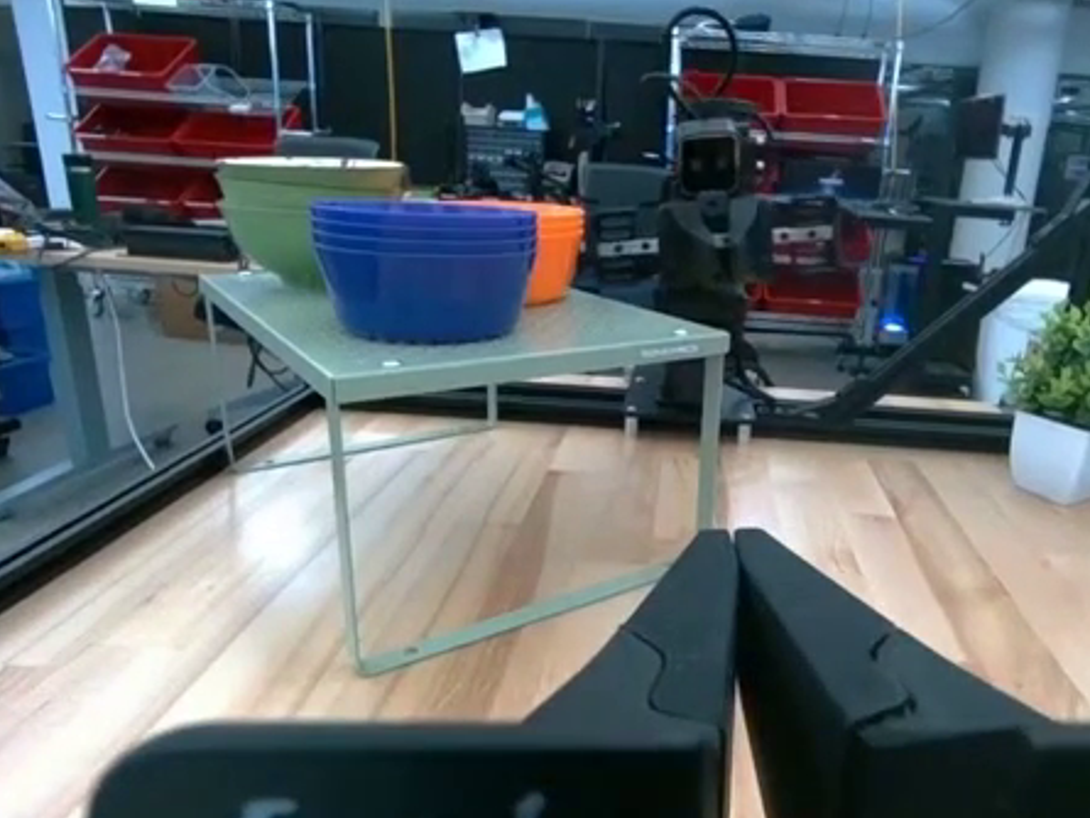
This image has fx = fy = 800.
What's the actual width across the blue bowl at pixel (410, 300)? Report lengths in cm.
4.3 cm
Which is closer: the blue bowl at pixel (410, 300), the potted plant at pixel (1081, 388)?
the blue bowl
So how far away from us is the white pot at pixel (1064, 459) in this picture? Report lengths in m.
0.634 m
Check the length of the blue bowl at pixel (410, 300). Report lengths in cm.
9.6 cm
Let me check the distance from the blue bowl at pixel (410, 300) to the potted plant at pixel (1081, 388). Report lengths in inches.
19.7 in
